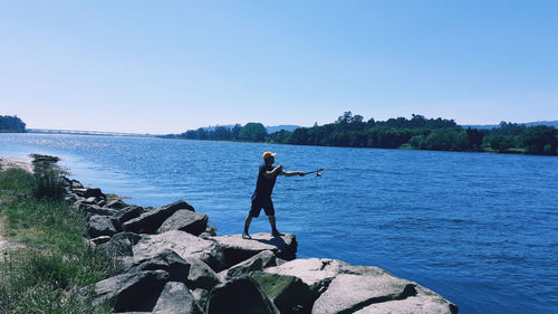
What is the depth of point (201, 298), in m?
6.17
